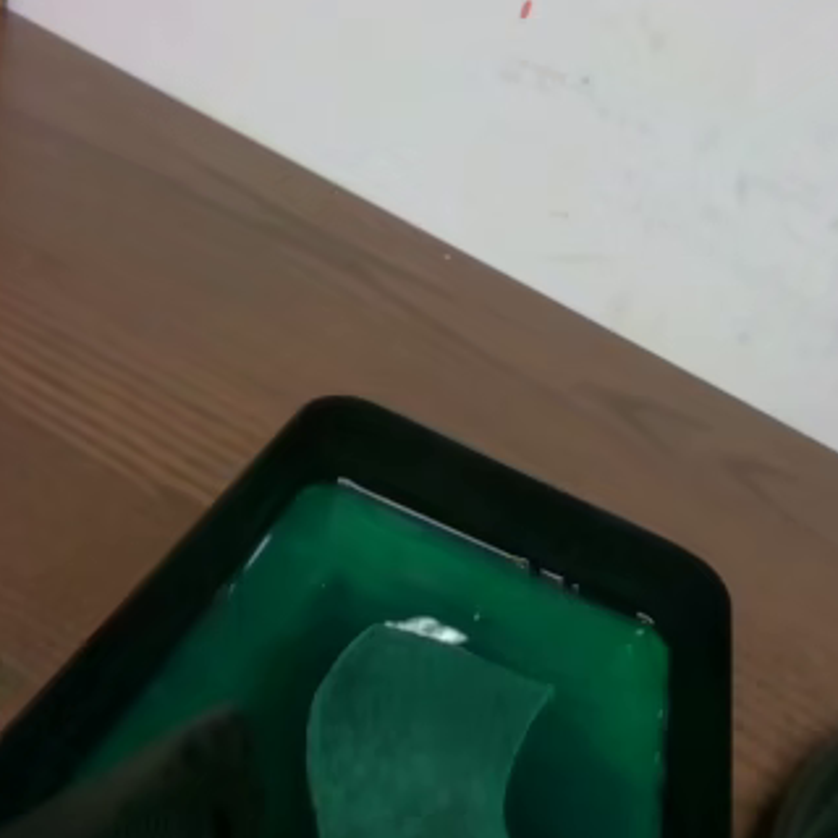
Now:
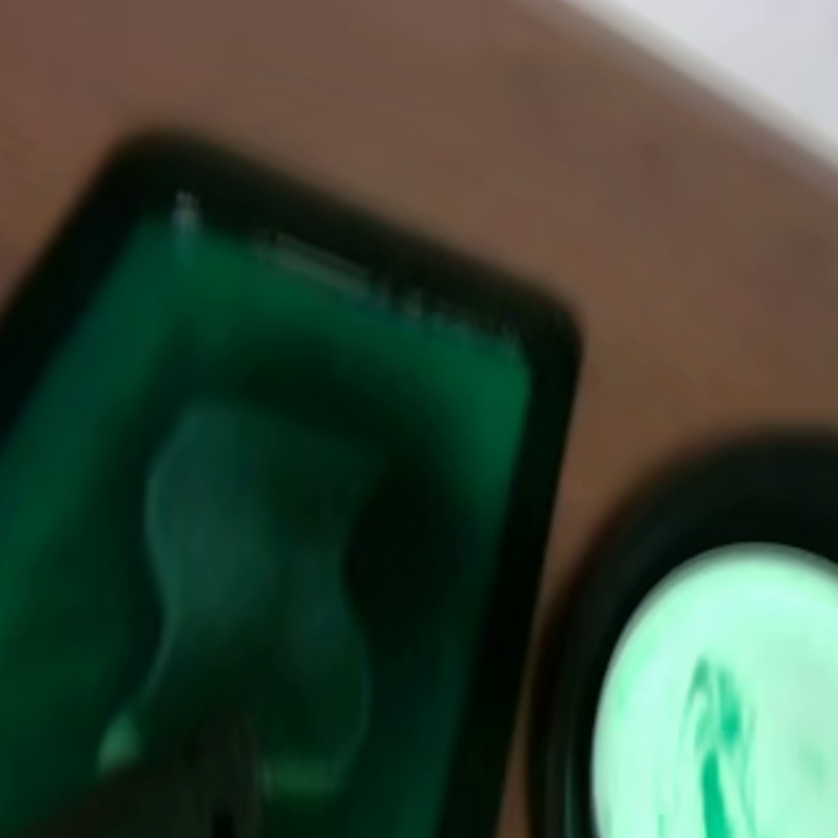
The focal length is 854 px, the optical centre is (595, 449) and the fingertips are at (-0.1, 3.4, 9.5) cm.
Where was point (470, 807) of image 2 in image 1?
out of view
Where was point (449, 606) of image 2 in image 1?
out of view
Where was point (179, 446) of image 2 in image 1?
[345, 662]
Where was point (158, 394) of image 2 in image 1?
[315, 635]
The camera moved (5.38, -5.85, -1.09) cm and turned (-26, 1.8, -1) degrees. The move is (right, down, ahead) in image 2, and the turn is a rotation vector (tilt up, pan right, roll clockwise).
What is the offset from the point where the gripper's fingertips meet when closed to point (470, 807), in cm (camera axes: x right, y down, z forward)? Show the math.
Match in image 1: out of view, so can't triangulate
Estimated depth ≈ 28.0 cm
Right of the camera = (x - centre x) × depth / focal length = (470 - 595) × 28.0 / 854 = -4.1 cm
Down from the camera = (y - centre y) × depth / focal length = (807 - 449) × 28.0 / 854 = 11.7 cm
From the fingertips = (right, down, depth) - fingertips = (-4.1, 11.7, 28.0) - (-0.1, 3.4, 9.5) = (-4.0, 8.3, 18.5) cm
If I closed now, would that point be between the fingertips? no
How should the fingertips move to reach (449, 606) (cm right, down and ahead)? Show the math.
Match in image 1: out of view, so can't triangulate
Estimated depth ≈ 31.6 cm
Right of the camera = (x - centre x) × depth / focal length = (449 - 595) × 31.6 / 854 = -5.4 cm
Down from the camera = (y - centre y) × depth / focal length = (606 - 449) × 31.6 / 854 = 5.8 cm
From the fingertips = (right, down, depth) - fingertips = (-5.4, 5.8, 31.6) - (-0.1, 3.4, 9.5) = (-5.3, 2.4, 22.1) cm
If I closed now, would that point be between the fingertips? no
